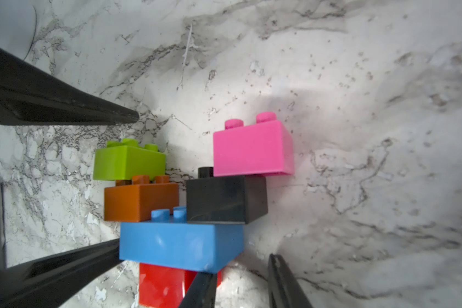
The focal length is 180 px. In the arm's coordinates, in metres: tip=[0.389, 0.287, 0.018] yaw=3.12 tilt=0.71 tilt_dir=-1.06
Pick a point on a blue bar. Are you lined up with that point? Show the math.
Blue bar: at (179, 245)
Going straight down, the gripper lands at: (247, 261)
Error right in the picture ≈ -0.019 m
Error up in the picture ≈ 0.015 m
Picture right, in the arm's axes = (cos(yaw), sin(yaw)) = (cos(3.12), sin(3.12)) = (-1.000, 0.022)
Picture up, in the arm's axes = (-sin(yaw), cos(yaw)) = (-0.022, -1.000)
Move = error right × picture right + error up × picture up = -0.019 × (-1.000, 0.022) + 0.015 × (-0.022, -1.000) = (0.019, -0.015) m
Goal = tip + move = (0.389, 0.287) + (0.019, -0.015) = (0.408, 0.272) m
Distance to move = √(0.019² + (-0.015)²) = 0.024 m
Lined up (within 0.02 m)? 0.024 ≥ 0.02, so no
